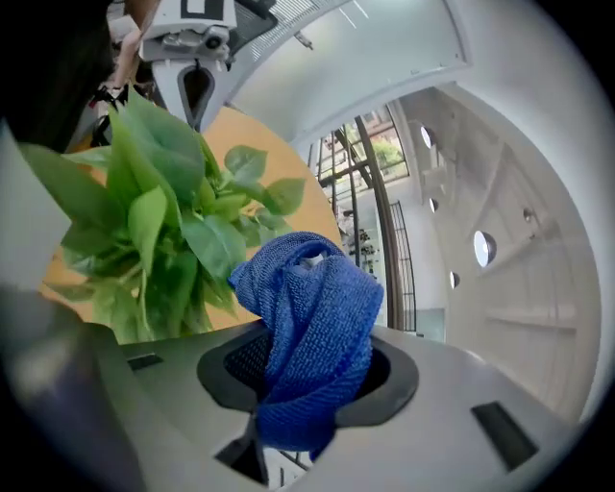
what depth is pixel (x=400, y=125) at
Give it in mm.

~3074 millimetres

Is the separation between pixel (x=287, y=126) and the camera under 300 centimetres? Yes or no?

yes

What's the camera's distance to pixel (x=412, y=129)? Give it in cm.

~290.7 centimetres

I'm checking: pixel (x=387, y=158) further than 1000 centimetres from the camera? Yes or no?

no

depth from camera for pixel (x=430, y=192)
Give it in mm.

~4554 millimetres

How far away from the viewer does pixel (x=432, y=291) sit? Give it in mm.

~4301 millimetres

